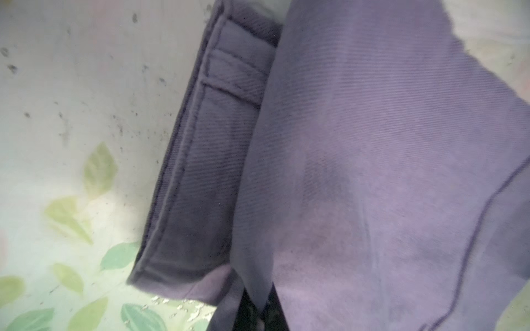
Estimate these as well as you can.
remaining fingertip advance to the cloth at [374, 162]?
4.5cm.
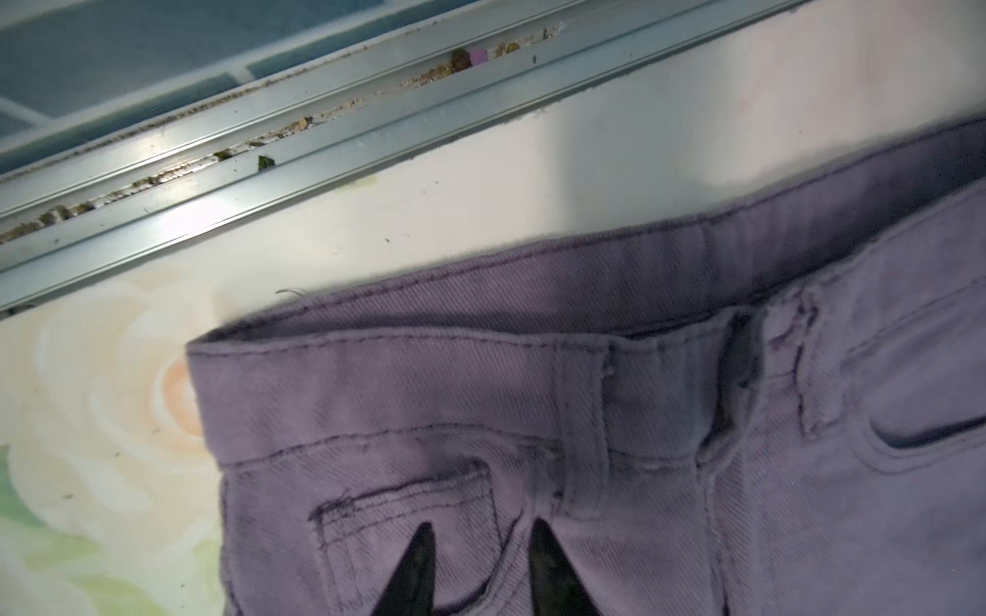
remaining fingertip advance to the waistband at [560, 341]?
3.4cm.
